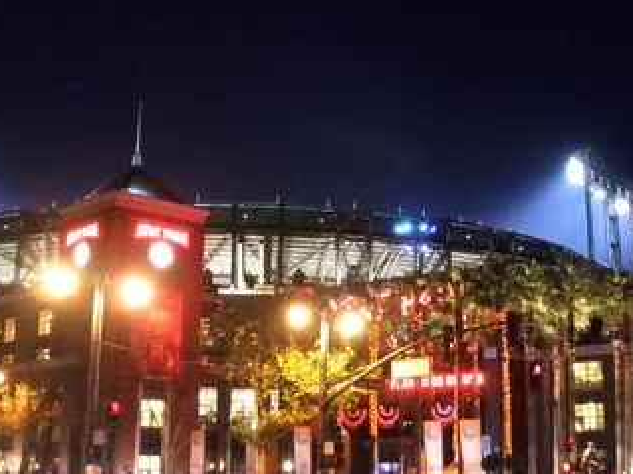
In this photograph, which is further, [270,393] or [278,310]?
[278,310]

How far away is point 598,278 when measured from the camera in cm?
6052

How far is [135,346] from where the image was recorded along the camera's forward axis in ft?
250

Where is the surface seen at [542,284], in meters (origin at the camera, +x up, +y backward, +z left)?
(-2.72, -58.88, -12.83)

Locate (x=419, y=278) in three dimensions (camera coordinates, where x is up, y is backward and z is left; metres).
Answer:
(-2.58, -64.11, -6.34)

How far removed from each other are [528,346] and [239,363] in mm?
28472

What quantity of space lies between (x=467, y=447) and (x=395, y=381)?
432 inches

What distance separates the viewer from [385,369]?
69.5m

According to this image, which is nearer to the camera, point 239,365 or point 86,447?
point 86,447

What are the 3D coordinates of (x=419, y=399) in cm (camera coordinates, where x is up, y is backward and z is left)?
(-1133, -7257, -718)

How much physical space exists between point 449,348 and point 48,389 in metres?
34.8

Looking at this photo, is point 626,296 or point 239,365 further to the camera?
point 626,296

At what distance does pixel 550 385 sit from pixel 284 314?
16760mm

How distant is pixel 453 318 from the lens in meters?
61.6

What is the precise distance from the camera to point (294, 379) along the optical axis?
153 feet

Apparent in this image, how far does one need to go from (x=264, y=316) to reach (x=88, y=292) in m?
18.2

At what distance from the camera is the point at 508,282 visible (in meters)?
59.1

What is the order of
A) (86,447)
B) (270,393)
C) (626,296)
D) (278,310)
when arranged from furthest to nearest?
(278,310), (626,296), (270,393), (86,447)

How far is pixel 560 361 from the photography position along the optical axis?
6197cm

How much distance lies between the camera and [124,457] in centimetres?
7413

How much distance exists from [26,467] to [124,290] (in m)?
14.5

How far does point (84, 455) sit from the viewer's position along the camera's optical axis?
35180 mm

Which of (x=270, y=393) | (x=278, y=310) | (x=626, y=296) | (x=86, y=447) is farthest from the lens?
(x=278, y=310)
